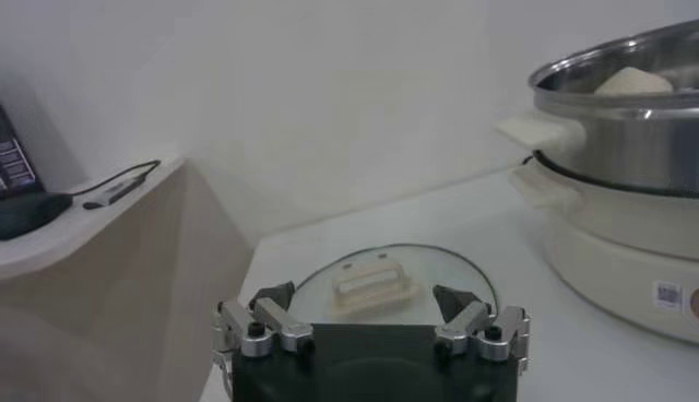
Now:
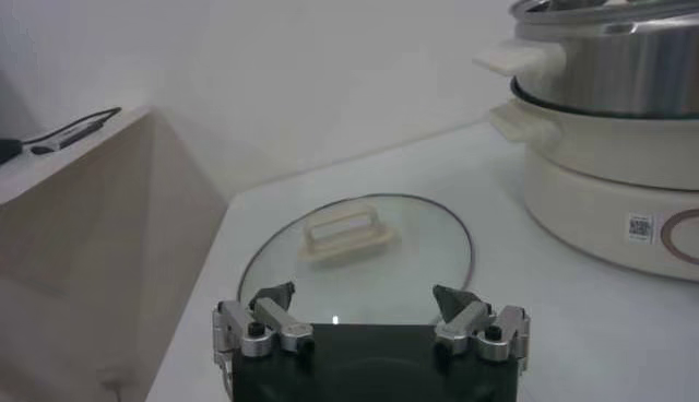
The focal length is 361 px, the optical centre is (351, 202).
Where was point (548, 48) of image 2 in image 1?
[568, 124]
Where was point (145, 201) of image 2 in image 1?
[176, 245]
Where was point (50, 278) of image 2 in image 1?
[81, 317]
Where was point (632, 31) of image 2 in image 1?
[646, 116]
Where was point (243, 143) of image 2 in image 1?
[270, 191]
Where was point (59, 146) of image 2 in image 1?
[108, 202]
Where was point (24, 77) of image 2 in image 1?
[76, 133]
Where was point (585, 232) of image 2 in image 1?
[612, 294]
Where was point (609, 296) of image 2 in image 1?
[641, 362]
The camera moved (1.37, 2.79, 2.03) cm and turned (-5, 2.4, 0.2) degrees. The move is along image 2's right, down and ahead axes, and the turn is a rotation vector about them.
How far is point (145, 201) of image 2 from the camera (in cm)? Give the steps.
In image 1: (176, 245)
Lens distortion: small
Without the rotation = (176, 245) rotated by (5, -2.4, -0.2) degrees = (158, 215)
Parallax in y = 215 - 201 = 14 px
Pixels from centre = 215 - 202 = 13 px
Depth = (focal length × move down - pixels from centre × move ahead) / parallax = (361 × 2.79 - 13 × 2.03) / 14 = (1007.19 - 26.39) / 14 = 980.8 / 14 = 70.1 cm
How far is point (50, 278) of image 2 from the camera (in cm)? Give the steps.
In image 1: (81, 317)
Lens distortion: small
Without the rotation = (81, 317) rotated by (5, -2.4, -0.2) degrees = (64, 287)
Parallax in x = 64 - 50 = 14 px
Pixels from centre = 64 - 351 = -287 px
Depth = (focal length × move right - pixels from centre × move ahead) / parallax = (361 × 1.37 - (-287) × 2.03) / 14 = (494.57 - (-582.61)) / 14 = 1077.18 / 14 = 76.9 cm
